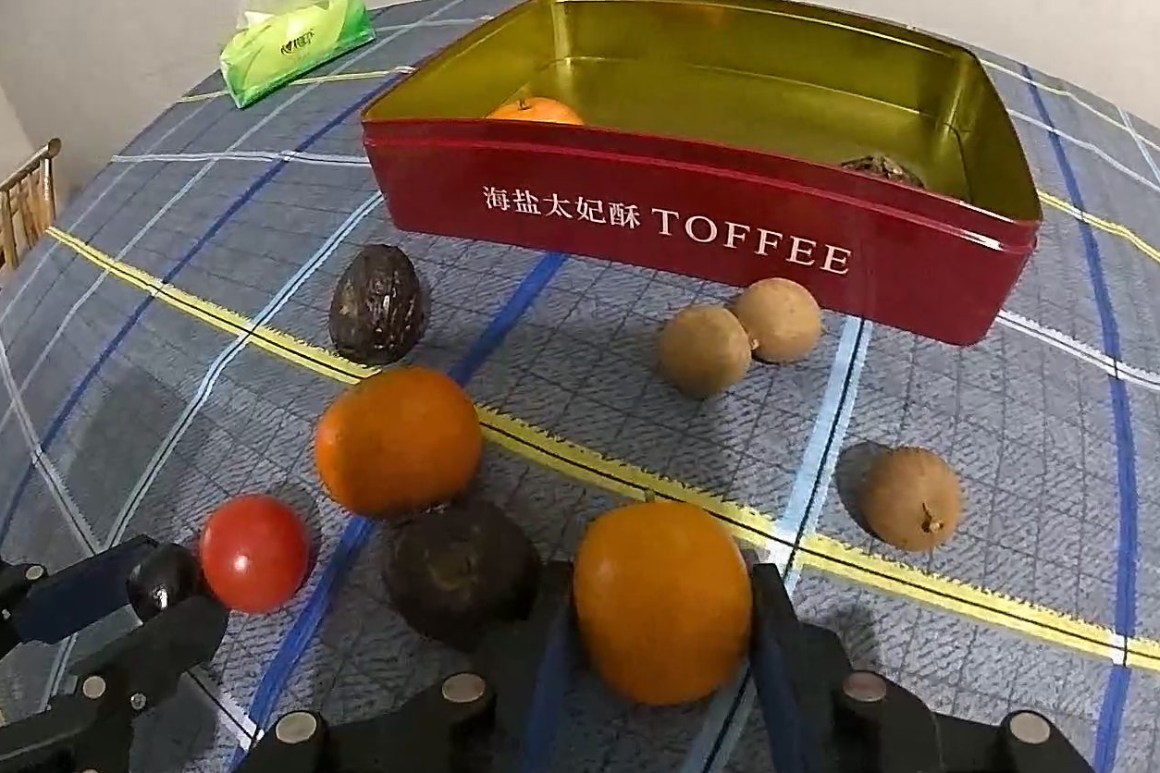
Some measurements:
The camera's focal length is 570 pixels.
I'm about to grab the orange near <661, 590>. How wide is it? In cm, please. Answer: Best guess: 3.3 centimetres.
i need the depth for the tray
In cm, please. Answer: It's roughly 24.6 centimetres from the lens.
